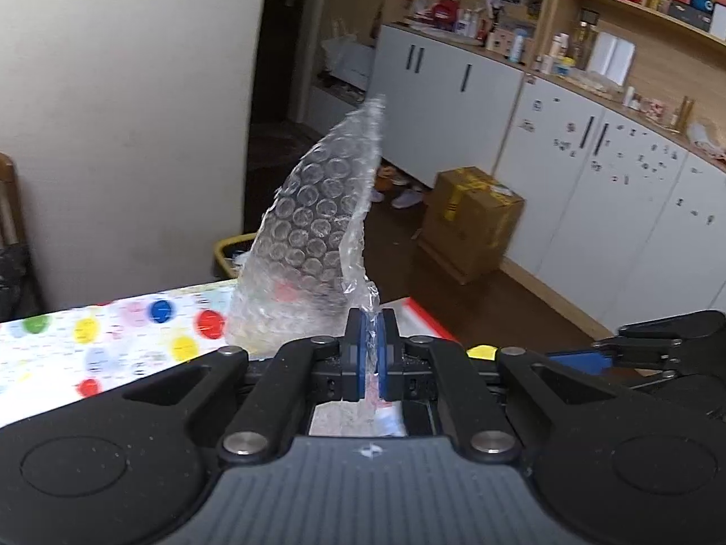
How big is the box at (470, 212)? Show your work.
True size ≈ 50.8 cm
Edges: (446, 271), (487, 175)
Apparent size = √((487 − 446)² + (271 − 175)²) = 104 px
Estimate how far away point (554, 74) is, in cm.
177.0
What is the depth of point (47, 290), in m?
1.032
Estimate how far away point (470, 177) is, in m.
1.984
